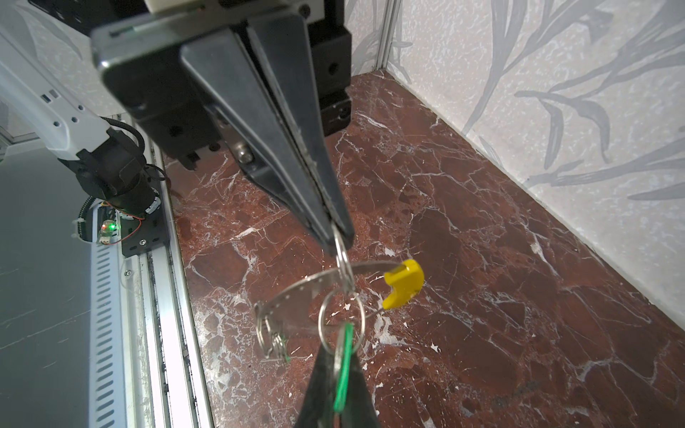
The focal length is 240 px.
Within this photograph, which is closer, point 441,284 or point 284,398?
point 284,398

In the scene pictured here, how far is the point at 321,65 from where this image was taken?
12.0 centimetres

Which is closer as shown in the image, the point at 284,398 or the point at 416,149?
the point at 284,398

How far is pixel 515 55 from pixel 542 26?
0.057m

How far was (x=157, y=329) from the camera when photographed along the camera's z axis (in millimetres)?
361

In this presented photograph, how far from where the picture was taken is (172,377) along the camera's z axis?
0.329 metres

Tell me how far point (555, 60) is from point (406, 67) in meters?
0.410

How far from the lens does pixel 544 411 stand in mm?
331

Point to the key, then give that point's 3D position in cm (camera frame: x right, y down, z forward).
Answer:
[344,356], at (0.4, 4.4, 8.1)

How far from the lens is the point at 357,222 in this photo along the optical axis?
48.2cm

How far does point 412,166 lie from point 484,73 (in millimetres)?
276

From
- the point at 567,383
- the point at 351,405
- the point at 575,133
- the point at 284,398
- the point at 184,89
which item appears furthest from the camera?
the point at 575,133

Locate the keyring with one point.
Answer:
[296,294]

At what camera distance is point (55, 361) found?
0.329 m

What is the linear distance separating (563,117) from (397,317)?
1.645ft

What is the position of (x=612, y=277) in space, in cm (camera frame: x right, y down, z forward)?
(51.7, 10.7, 44.7)

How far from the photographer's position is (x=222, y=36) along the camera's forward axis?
8.1 centimetres

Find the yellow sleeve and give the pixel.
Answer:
(404, 284)

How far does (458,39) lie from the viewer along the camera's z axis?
0.612 m

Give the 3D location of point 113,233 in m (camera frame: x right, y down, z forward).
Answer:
(-0.394, 0.029, 0.433)
